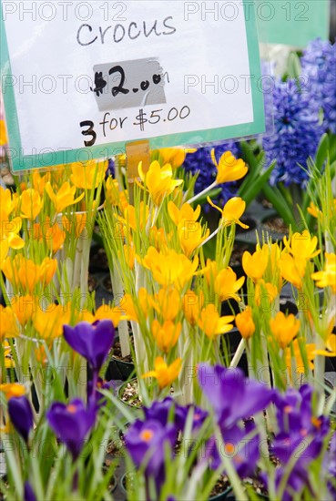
**For the log: distance between the wooden stake seen at (134, 160) and the yellow crocus flower seen at (158, 180)? No need to be exact. Answer in a sentence.**
A string stretched from the wooden stake seen at (134, 160) to the yellow crocus flower seen at (158, 180) would measure 10 cm.

**Test: the yellow crocus flower seen at (158, 180) width greater than 8.4 cm? Write 1 for yes and 0 for no.**
0

**The wooden stake seen at (134, 160) width? No need to be exact. Answer in a sentence.**
To grasp the wooden stake seen at (134, 160), the gripper must open about 3 cm.

